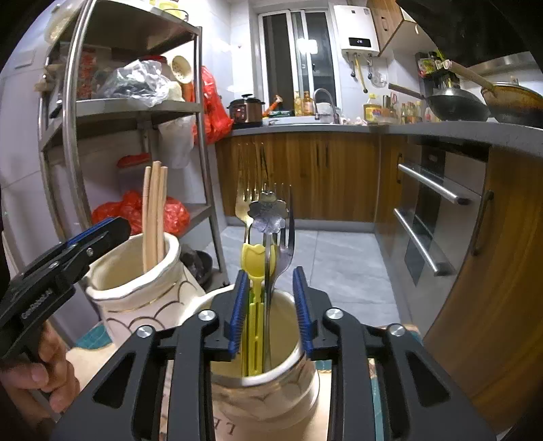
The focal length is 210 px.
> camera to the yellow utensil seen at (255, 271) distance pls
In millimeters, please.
137 millimeters
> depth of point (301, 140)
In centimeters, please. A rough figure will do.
134 centimeters
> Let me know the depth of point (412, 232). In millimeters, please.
636 millimeters
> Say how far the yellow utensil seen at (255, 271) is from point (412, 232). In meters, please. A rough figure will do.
0.72 meters
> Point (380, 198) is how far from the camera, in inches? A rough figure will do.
50 inches
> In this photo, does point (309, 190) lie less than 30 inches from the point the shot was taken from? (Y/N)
N
